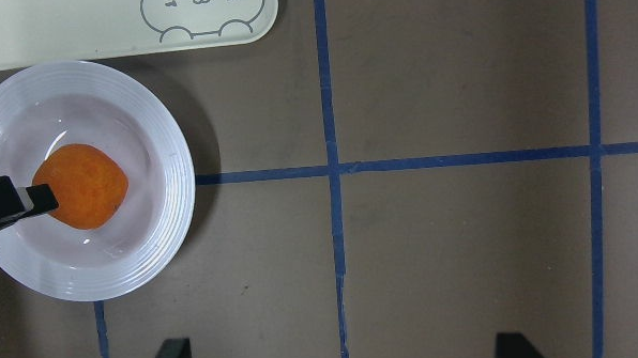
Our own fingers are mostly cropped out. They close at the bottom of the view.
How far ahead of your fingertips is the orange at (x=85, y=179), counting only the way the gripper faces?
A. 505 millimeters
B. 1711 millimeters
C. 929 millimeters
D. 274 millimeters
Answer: D
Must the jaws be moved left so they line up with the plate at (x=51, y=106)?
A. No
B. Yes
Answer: B
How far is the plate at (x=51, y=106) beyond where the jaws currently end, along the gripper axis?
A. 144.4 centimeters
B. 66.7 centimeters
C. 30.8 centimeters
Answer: C
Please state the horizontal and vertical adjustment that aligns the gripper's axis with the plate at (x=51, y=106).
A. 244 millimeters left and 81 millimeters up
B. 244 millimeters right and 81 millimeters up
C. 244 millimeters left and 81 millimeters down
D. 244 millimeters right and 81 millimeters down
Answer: A
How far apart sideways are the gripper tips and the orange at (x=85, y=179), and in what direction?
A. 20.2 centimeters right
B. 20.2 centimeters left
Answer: B
